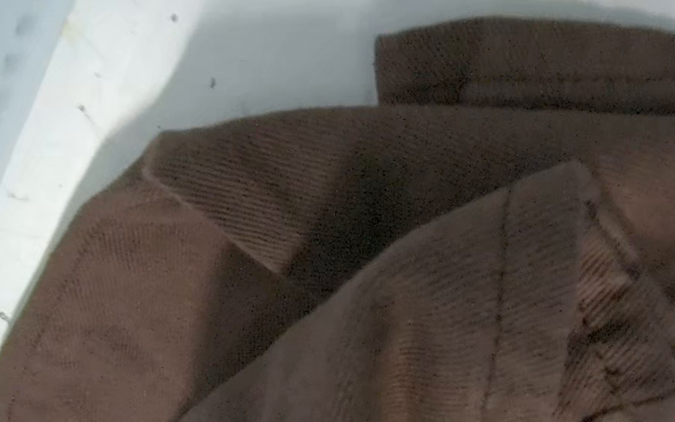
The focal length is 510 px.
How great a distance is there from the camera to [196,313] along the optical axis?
176 mm

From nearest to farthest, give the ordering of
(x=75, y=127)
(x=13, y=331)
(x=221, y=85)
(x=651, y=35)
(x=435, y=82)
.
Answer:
(x=651, y=35) < (x=435, y=82) < (x=221, y=85) < (x=75, y=127) < (x=13, y=331)

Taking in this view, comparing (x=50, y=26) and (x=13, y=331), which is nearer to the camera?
(x=50, y=26)

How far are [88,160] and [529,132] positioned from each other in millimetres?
140

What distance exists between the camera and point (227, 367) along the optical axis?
0.568 ft

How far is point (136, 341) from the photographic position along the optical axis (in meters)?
0.19

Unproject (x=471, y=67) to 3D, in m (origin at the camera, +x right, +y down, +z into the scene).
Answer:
(0.034, -0.033, 0.127)

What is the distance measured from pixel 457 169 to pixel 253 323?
82 mm

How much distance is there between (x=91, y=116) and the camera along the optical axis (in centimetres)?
18.3

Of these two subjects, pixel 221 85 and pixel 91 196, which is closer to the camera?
pixel 221 85

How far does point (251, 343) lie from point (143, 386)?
50 millimetres

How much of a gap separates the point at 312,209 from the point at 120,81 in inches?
3.07

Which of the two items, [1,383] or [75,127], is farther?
[1,383]

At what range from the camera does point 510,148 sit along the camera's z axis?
114 mm

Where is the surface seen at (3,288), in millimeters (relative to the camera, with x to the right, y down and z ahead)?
(-115, 28, 215)

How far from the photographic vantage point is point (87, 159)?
0.613 feet

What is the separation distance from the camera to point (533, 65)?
0.12m

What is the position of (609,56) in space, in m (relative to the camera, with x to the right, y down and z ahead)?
(0.064, -0.034, 0.113)

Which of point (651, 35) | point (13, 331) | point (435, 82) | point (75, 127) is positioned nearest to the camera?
point (651, 35)

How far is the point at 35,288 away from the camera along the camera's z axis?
0.649 ft

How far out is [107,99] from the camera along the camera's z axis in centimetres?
17.9

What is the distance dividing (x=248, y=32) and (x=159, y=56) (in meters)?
0.03

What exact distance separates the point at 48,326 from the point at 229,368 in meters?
0.07
